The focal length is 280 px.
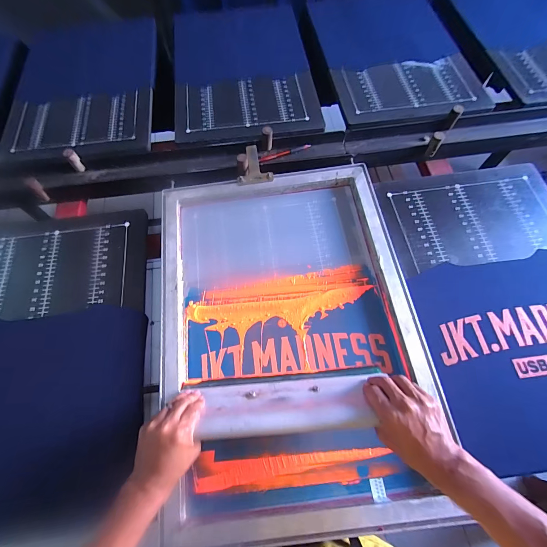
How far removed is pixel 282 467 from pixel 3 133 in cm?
104.1

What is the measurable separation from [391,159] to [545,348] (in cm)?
49.3

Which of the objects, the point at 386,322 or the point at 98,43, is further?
the point at 98,43

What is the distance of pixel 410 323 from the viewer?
0.514m

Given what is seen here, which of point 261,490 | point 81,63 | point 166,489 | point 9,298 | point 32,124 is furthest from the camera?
point 81,63

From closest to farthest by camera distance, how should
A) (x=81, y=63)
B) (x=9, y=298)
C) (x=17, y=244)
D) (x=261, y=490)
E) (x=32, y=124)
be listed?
(x=261, y=490)
(x=9, y=298)
(x=17, y=244)
(x=32, y=124)
(x=81, y=63)

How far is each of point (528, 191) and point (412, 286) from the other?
0.366 metres

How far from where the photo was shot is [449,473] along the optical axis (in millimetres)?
335

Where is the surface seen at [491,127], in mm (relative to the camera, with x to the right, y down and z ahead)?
(532, -356, 757)

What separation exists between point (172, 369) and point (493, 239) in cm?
69.8

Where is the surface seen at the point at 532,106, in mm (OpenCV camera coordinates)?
(654, -422, 794)

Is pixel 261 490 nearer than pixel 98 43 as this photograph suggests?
Yes

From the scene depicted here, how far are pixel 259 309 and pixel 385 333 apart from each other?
0.778ft

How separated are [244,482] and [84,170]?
2.464 feet

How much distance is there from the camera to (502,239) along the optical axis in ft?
2.067

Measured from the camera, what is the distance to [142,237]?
0.619 metres

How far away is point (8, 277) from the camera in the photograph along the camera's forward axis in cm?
55.7

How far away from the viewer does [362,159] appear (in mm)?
692

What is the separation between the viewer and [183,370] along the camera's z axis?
0.495 meters

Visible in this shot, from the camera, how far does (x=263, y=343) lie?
521 millimetres

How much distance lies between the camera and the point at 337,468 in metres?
0.445

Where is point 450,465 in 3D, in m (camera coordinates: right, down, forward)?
(0.209, 0.230, 0.339)

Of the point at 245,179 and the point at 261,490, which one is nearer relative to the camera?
the point at 261,490
